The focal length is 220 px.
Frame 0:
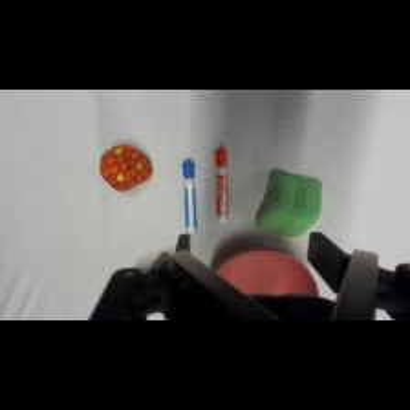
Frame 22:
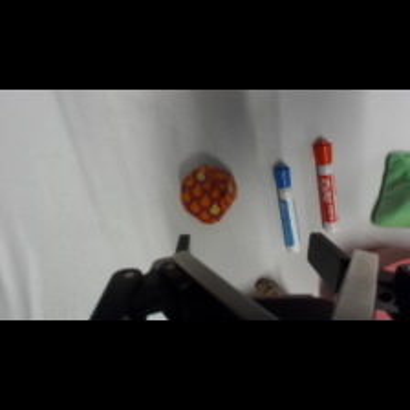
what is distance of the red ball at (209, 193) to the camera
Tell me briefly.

Somewhere near 246 millimeters.

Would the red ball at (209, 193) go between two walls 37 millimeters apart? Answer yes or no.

no

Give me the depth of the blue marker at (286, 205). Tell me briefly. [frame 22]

Around 288 millimeters.

